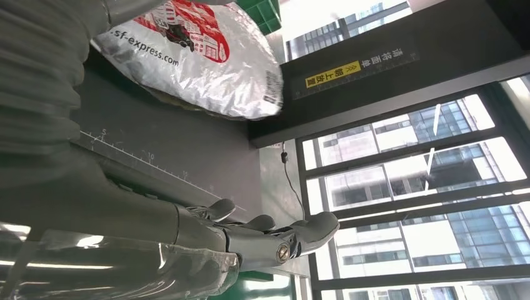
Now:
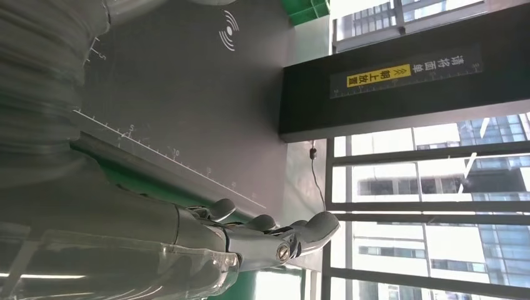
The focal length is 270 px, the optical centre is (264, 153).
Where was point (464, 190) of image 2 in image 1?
[430, 187]
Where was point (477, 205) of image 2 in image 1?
[442, 196]
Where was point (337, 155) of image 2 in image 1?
[308, 168]
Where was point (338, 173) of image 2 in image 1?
[312, 186]
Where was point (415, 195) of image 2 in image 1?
[388, 198]
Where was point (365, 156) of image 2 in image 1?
[335, 165]
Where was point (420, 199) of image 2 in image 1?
[392, 199]
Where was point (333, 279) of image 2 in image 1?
[323, 293]
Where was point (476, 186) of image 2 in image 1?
[439, 179]
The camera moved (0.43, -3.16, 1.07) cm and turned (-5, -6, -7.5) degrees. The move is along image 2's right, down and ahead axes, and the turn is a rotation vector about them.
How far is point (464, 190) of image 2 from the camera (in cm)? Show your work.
Match in image 1: (430, 187)
Lens distortion: small
Without the rotation = (430, 187) rotated by (5, 6, 7.5) degrees = (465, 189)
Disparity in x = 465 − 464 = 1 px, too small to triangulate
Depth ≈ 255.2 cm
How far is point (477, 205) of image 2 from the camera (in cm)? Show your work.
Match in image 1: (442, 196)
Lens distortion: small
Without the rotation = (442, 196) rotated by (5, 6, 7.5) degrees = (476, 201)
Disparity in y = 201 − 205 = -4 px, too small to triangulate
Depth ≈ 246.1 cm
